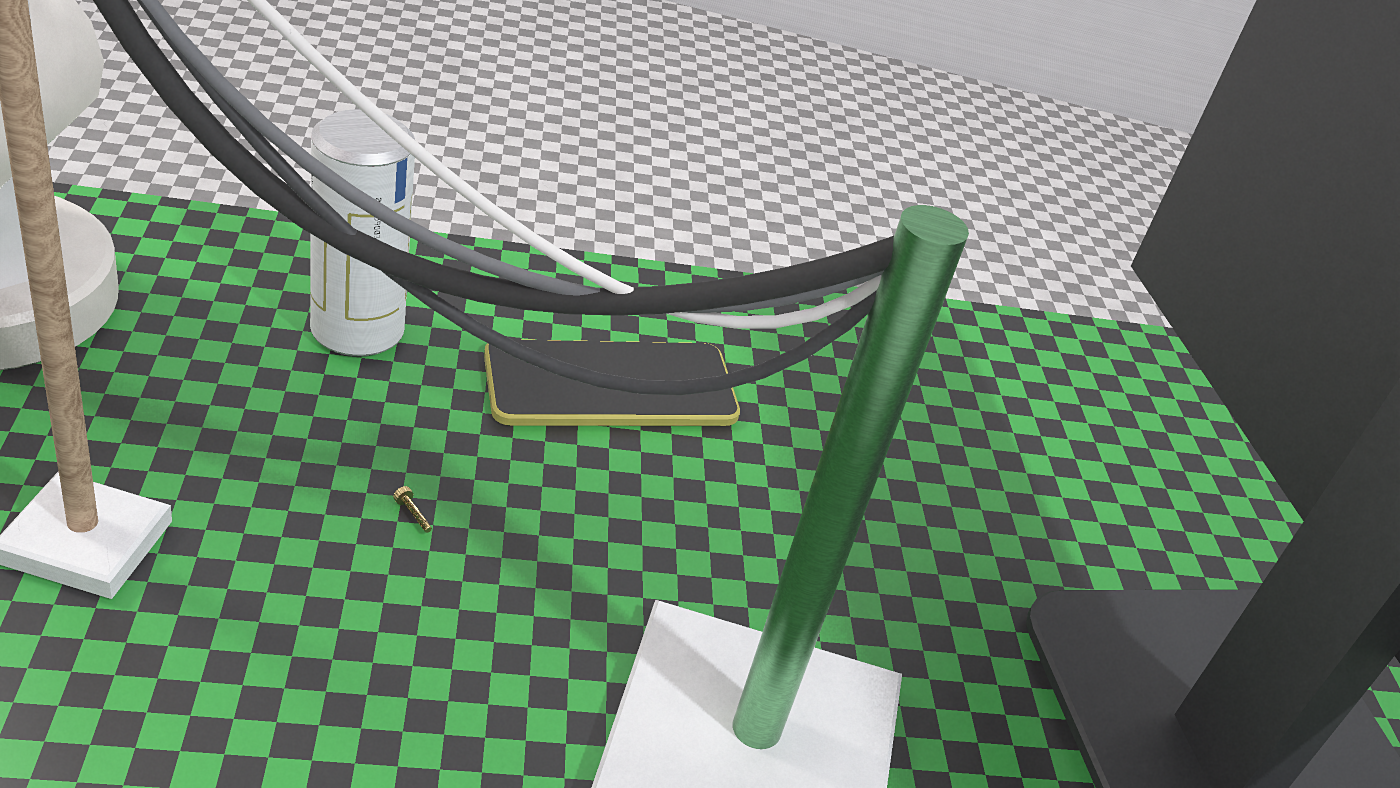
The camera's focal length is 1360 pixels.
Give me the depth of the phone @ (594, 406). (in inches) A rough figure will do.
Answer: roughly 30 inches
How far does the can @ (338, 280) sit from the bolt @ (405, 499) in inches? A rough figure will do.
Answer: roughly 5 inches
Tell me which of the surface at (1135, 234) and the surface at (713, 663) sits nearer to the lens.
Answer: the surface at (713, 663)
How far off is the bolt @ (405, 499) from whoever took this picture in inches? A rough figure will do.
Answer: roughly 27 inches
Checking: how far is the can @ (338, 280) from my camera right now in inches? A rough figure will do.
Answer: roughly 29 inches
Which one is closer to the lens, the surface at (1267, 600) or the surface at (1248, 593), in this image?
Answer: the surface at (1267, 600)
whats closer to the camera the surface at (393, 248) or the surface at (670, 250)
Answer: the surface at (393, 248)
